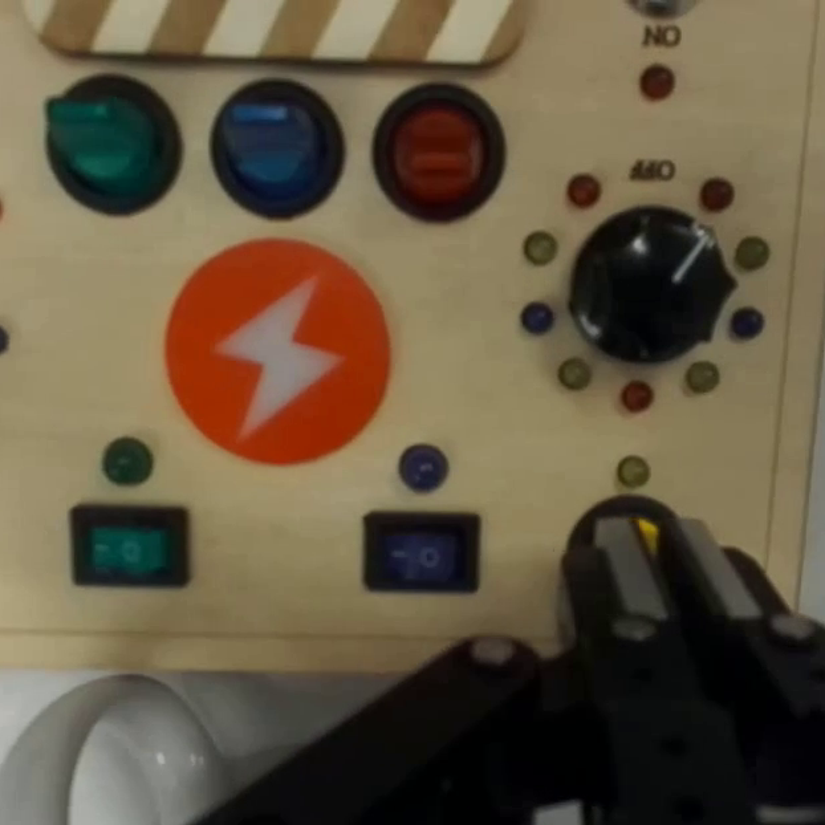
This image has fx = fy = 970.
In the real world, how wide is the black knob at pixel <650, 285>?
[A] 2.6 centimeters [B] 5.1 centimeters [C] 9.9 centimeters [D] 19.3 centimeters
A
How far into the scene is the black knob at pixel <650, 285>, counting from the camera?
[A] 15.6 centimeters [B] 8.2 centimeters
A
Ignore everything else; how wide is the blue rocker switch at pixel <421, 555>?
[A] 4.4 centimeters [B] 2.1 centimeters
B
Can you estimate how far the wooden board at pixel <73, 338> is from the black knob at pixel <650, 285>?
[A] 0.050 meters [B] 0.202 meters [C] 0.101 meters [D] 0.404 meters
C
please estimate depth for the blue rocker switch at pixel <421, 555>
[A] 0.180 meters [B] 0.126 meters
A
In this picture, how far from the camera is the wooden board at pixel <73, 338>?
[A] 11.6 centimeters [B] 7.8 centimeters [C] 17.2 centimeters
C
